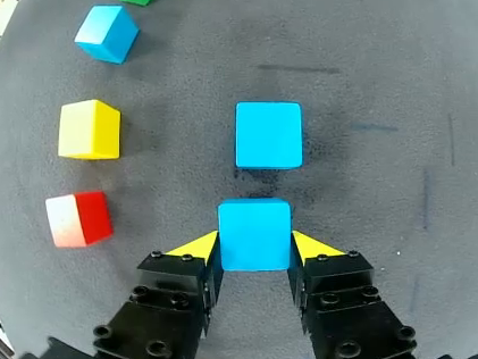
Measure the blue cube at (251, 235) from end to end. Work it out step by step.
Real span ≈ 2.8 cm
Edge pixels: (219, 235), (290, 235)
Span in the image = 290 - 219 = 71 px
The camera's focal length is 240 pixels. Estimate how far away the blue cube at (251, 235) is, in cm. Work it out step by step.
Distance from the camera = focal length · real span / span in the image = 240 · 2.8 / 71 = 9.5 cm
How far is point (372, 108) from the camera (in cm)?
14.0
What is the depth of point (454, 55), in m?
0.150
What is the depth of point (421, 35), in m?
0.150
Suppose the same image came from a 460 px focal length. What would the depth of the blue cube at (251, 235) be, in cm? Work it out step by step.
Distance from the camera = focal length · real span / span in the image = 460 · 2.8 / 71 = 18.1 cm
